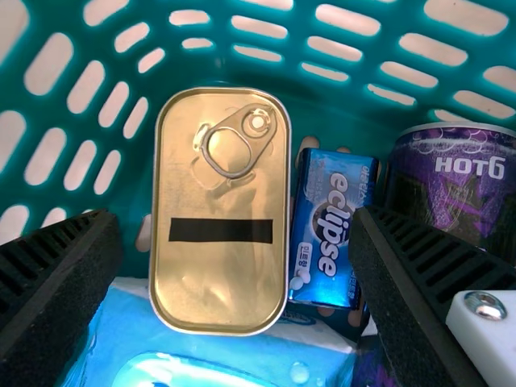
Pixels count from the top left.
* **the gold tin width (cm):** 5.8
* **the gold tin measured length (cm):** 10.2
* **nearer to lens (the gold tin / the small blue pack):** gold tin
